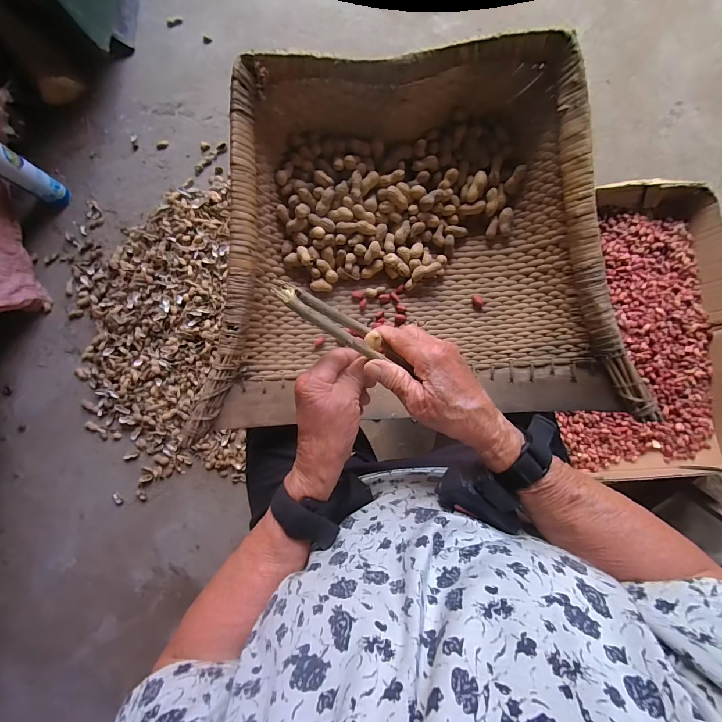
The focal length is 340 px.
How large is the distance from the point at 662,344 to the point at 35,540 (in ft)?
4.749

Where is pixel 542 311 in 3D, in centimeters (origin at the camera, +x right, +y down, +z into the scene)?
(23.3, -6.3, 43.6)

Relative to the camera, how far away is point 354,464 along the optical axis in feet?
1.488

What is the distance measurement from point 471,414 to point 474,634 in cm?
13.8

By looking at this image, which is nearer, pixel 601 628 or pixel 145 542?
pixel 601 628

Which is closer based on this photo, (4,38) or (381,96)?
(381,96)

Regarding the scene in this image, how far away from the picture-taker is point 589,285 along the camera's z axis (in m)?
0.376

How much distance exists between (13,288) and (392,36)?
3.588ft

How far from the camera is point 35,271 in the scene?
861mm

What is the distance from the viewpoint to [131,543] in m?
0.782

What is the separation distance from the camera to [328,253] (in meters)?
0.447

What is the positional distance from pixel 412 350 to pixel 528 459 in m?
0.128

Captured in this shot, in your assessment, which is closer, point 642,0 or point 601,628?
point 601,628

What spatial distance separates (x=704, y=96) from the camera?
2.409 ft

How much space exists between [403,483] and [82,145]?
1164 mm

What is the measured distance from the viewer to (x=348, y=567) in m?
0.247

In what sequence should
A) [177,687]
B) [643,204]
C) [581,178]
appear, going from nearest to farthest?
[177,687]
[581,178]
[643,204]

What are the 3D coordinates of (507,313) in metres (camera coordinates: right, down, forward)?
(0.195, -0.064, 0.452)

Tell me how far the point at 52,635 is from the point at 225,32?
59.74 inches

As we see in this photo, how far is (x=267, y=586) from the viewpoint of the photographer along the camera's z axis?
26.8 cm

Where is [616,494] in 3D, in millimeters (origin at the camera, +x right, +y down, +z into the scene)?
(203, 106, 269)

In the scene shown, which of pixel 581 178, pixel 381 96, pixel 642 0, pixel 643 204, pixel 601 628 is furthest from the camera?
pixel 642 0

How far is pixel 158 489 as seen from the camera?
794 mm
